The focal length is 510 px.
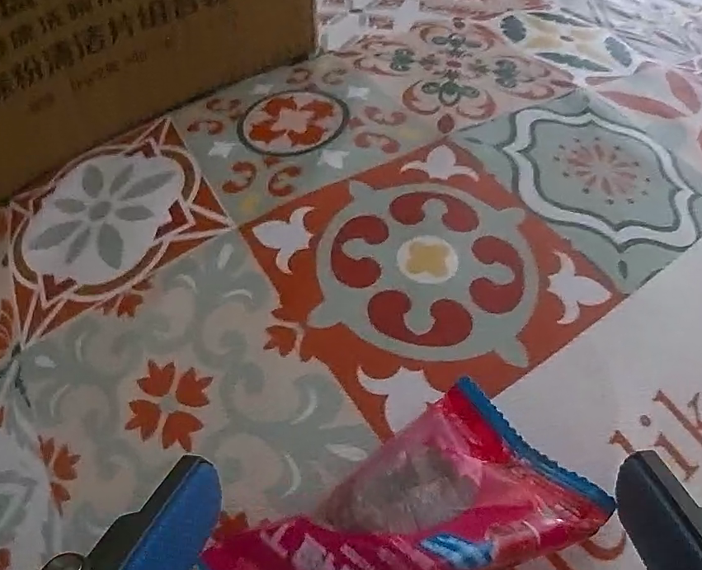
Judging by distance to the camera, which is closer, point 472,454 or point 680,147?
point 472,454

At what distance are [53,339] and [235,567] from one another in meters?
0.11

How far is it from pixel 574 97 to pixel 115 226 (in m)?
0.22

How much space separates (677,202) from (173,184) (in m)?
0.21

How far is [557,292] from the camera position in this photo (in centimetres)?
15.3

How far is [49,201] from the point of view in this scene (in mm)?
201

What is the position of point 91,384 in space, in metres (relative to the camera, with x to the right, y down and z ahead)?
(-0.084, 0.030, 0.145)

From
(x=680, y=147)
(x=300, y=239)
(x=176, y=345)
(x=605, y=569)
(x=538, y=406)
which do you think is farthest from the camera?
(x=680, y=147)

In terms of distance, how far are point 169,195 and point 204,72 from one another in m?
0.08

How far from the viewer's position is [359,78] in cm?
24.0

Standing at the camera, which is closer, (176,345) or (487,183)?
(176,345)

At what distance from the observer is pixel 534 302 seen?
152mm

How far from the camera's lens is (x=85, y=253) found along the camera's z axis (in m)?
0.18

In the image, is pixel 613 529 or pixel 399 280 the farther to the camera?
pixel 399 280

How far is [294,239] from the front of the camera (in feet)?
0.57

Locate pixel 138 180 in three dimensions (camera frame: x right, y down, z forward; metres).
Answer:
(-0.093, -0.046, 0.205)

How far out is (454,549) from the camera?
0.08 meters

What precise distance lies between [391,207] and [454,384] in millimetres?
73

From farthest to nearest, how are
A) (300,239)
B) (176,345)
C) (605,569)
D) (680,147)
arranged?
(680,147), (300,239), (176,345), (605,569)

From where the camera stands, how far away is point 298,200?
0.19 m

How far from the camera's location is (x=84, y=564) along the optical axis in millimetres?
69

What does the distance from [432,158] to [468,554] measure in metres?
0.15

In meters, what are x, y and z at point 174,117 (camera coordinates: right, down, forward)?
(-0.089, -0.083, 0.233)
